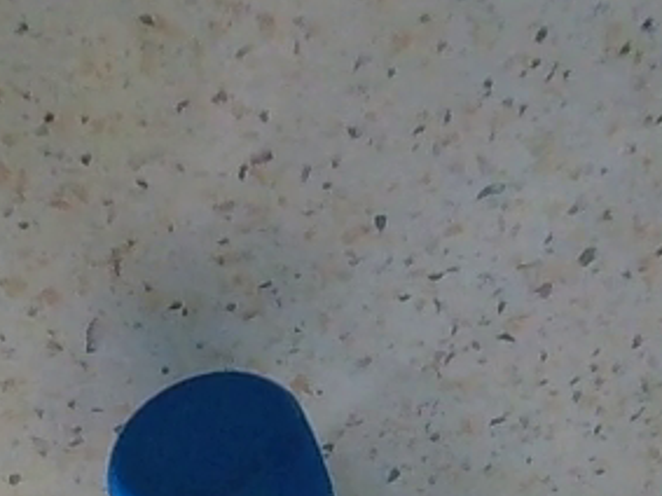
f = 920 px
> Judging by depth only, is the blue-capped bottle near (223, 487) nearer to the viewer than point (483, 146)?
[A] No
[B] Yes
[B]
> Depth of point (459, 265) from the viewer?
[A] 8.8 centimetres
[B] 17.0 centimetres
[B]
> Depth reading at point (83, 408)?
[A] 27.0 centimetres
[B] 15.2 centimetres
[B]
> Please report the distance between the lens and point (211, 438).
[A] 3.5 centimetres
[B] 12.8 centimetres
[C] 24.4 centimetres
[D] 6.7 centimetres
[B]
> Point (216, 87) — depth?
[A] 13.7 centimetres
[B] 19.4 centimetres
[A]
